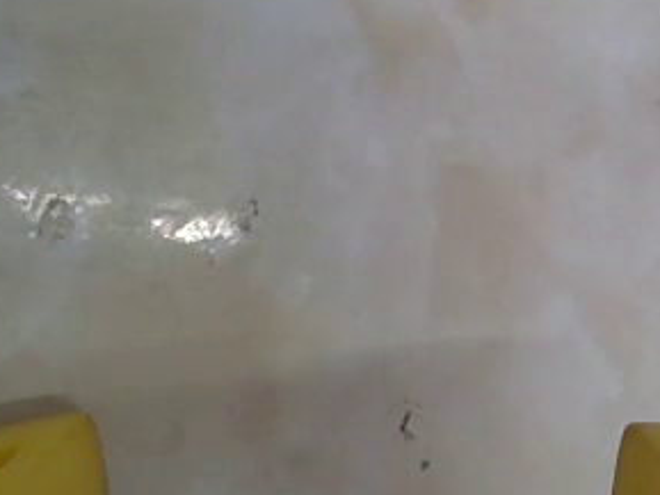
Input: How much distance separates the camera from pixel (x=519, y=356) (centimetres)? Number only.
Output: 13.3
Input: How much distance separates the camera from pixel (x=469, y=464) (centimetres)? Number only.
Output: 12.9
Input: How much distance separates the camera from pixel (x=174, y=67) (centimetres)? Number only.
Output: 10.1
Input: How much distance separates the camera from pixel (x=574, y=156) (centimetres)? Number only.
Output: 13.5
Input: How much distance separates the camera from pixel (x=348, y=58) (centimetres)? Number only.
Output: 11.2
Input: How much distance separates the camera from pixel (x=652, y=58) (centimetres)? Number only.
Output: 14.3
